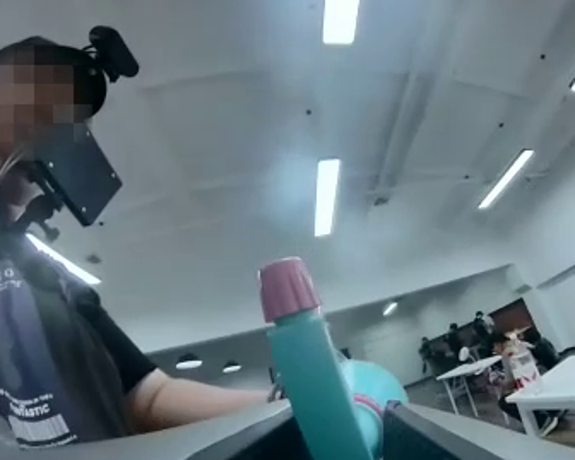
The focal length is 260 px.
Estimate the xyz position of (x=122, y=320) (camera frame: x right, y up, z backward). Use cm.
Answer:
(-320.2, -159.6, -452.8)

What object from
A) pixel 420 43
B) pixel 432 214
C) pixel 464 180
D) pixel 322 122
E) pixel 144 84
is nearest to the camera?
pixel 420 43

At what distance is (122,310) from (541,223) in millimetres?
8376

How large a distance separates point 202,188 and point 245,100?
1567 mm

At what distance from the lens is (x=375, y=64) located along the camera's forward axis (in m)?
2.54

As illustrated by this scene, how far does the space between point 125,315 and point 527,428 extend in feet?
19.12

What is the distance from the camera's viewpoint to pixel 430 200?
4433mm

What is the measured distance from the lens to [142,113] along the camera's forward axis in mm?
2865

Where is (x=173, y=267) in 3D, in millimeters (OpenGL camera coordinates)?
(-2274, -699, -5100)

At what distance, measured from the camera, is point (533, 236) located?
3.82 metres

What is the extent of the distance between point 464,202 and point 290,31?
14.509ft

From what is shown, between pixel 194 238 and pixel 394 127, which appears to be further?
pixel 194 238

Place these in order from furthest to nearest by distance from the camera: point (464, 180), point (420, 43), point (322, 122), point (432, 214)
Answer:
point (432, 214) → point (464, 180) → point (322, 122) → point (420, 43)

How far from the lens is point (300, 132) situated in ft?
10.79

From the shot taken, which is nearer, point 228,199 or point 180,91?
point 180,91

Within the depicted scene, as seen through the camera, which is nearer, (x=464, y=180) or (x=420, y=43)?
(x=420, y=43)

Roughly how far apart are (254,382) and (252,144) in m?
7.94

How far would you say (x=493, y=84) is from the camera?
2.49 metres

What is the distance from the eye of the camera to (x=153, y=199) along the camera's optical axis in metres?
3.95

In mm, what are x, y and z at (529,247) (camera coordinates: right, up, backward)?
(5013, -207, -3929)

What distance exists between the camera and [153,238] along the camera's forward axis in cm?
466.9

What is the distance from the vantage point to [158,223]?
14.484ft

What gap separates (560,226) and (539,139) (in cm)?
172.6
